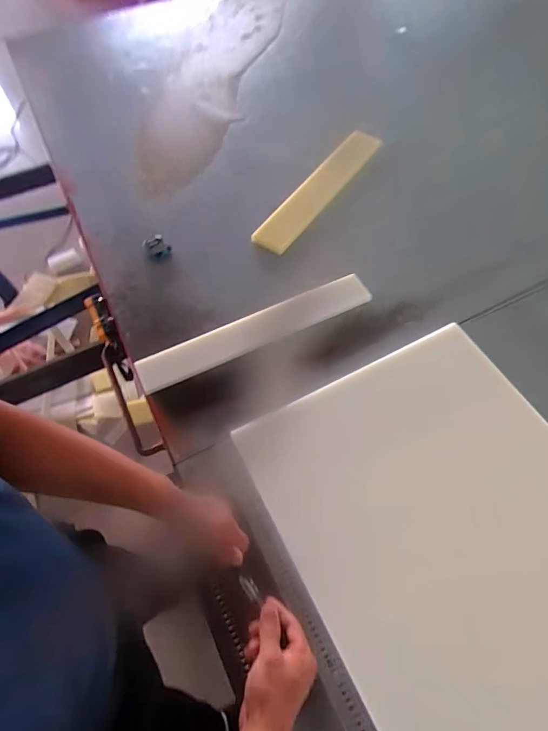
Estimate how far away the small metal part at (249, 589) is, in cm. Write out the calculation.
Edges: (240, 574), (262, 606)
True size ~ 5.0 cm
Apparent size = sqrt((262 - 240)**2 + (606 - 574)**2) = 39 px
Focal length ~ 410 px
Distance from the camera = focal length * true size / apparent size = 410 * 5.0 / 39 = 52.6 cm
